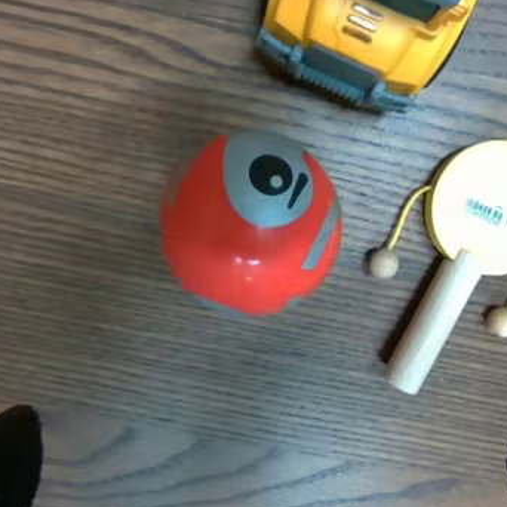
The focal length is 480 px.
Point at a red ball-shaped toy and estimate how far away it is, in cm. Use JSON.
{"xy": [252, 217], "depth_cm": 12.8}
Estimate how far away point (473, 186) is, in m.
0.18
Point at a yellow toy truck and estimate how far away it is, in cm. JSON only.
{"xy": [363, 43], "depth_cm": 13.6}
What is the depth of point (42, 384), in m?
0.20
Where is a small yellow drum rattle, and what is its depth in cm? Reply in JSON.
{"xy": [492, 191], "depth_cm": 17.8}
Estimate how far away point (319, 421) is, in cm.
20.3
